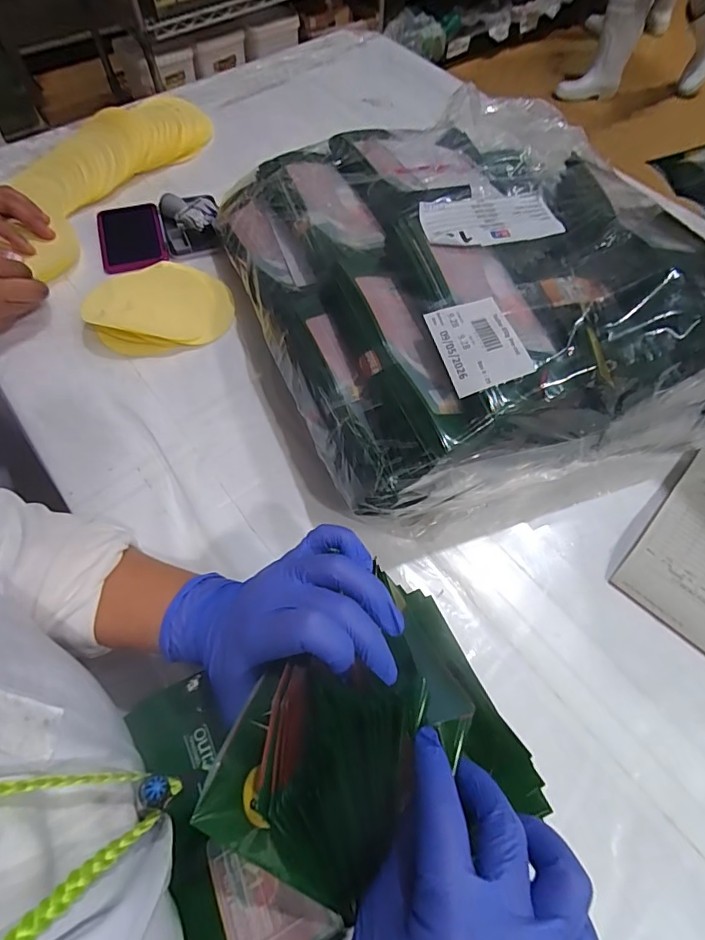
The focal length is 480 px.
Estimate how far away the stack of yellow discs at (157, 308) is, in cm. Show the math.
Endpoints: (84, 323), (231, 292)
True size ~ 15.0 cm
Size in the image = sqrt((231 - 84)**2 + (323 - 292)**2) = 150 px
Distance from the camera = focal length * true size / size in the image = 480 * 15.0 / 150 = 48.0 cm
